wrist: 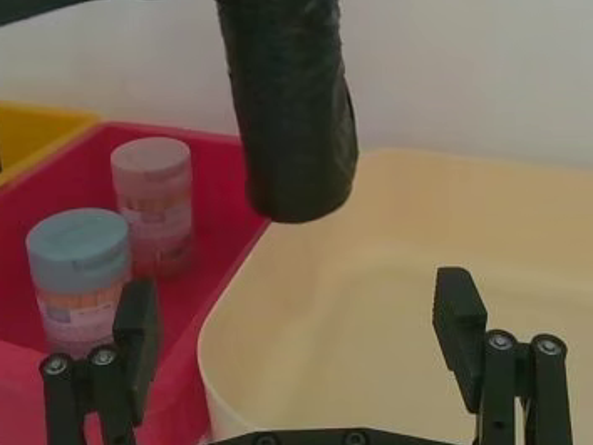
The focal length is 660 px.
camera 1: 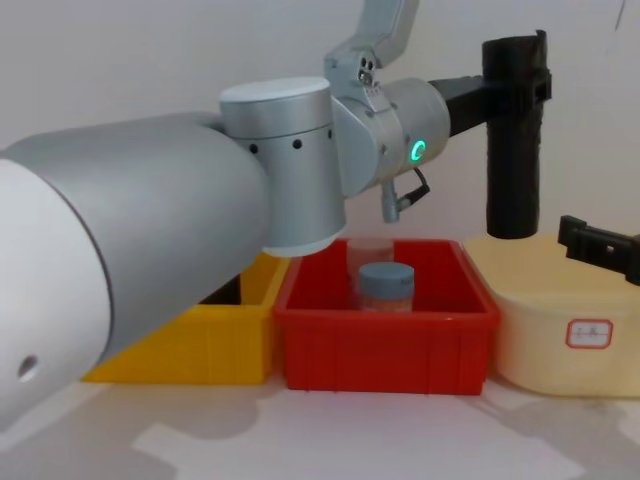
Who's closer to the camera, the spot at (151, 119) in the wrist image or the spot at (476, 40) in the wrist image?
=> spot at (476, 40) in the wrist image
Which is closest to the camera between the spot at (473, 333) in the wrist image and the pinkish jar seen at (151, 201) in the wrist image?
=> spot at (473, 333) in the wrist image
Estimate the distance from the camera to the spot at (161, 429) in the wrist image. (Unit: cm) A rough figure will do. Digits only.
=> 26
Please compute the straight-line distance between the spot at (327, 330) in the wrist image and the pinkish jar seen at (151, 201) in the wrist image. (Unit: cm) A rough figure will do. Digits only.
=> 13
